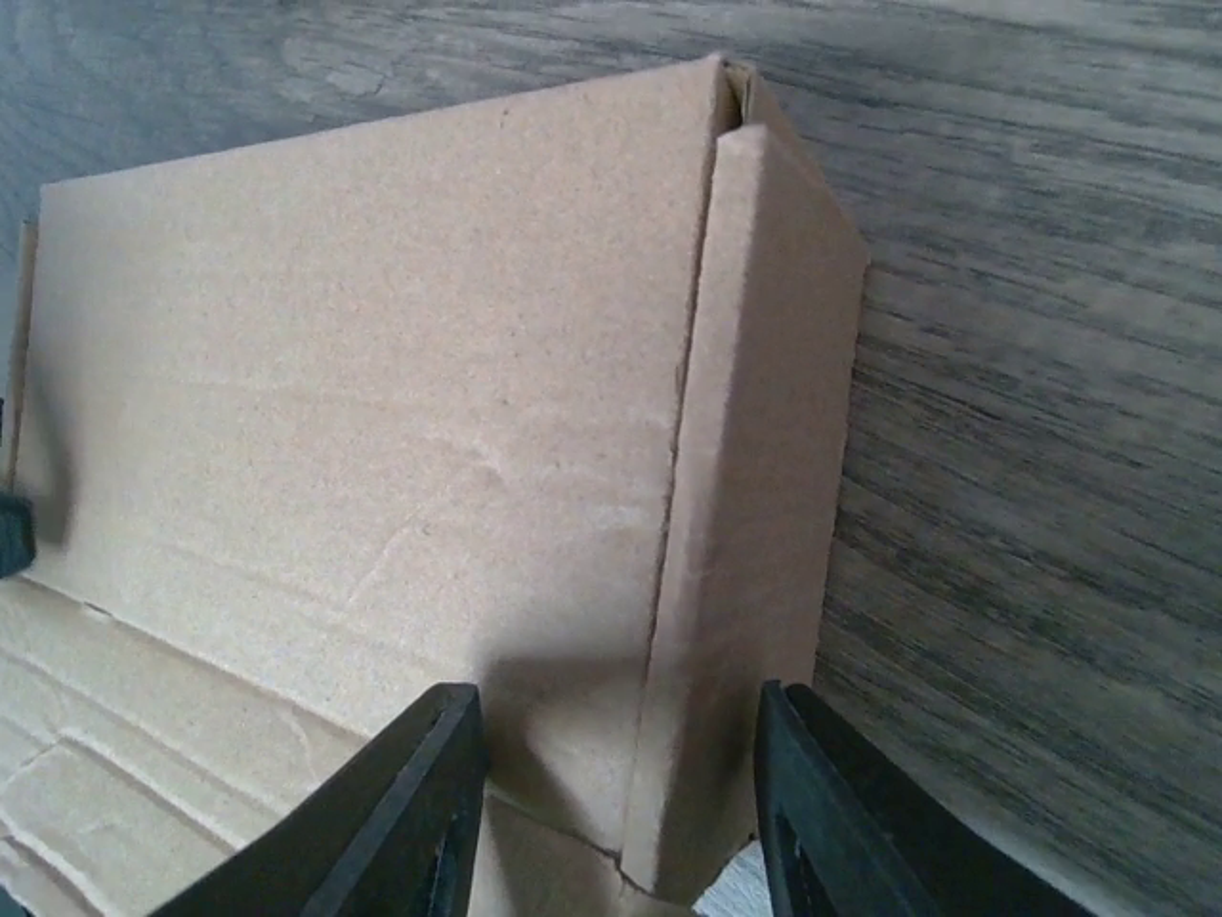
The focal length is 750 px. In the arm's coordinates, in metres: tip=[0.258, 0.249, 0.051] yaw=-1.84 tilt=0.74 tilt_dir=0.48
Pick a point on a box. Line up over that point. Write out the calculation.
Box: pixel (464, 392)
Where the gripper would land: (619, 727)
Error right in the picture ≈ -0.014 m
Error up in the picture ≈ 0.042 m
Picture right, in the arm's axes = (cos(yaw), sin(yaw)) = (cos(-1.84), sin(-1.84)) = (-0.266, -0.964)
Picture up, in the arm's axes = (-sin(yaw), cos(yaw)) = (0.964, -0.266)
Move = error right * picture right + error up * picture up = -0.014 * (-0.266, -0.964) + 0.042 * (0.964, -0.266) = (0.044, 0.002) m
New position = tip + move = (0.258, 0.249) + (0.044, 0.002) = (0.302, 0.251) m
Length of the move = sqrt(0.044^2 + 0.002^2) = 0.044 m
Lined up before moving (within 0.02 m)? 0.044 >= 0.02, so no
